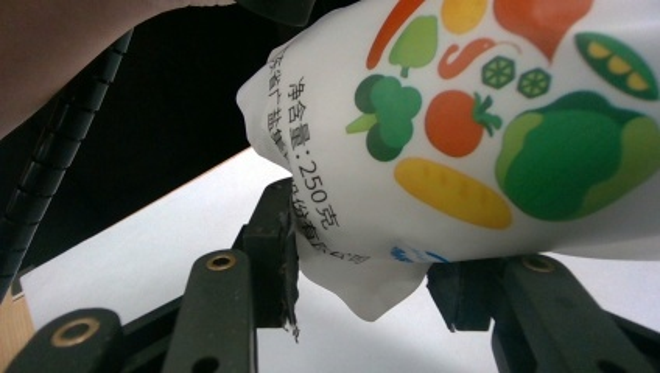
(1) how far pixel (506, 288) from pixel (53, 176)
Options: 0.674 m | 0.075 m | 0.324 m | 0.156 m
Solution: 0.156 m
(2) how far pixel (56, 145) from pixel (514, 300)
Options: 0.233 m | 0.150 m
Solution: 0.150 m
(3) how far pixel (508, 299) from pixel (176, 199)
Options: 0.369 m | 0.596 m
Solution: 0.369 m
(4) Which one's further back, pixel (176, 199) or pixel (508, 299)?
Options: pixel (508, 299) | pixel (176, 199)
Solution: pixel (176, 199)
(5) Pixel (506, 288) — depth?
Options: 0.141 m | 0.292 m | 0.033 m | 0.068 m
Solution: 0.068 m
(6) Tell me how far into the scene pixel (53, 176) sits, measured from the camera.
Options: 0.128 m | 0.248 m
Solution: 0.128 m
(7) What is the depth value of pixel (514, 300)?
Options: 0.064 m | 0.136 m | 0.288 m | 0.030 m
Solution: 0.064 m
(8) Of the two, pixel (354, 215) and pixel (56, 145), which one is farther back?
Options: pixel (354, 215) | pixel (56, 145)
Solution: pixel (56, 145)
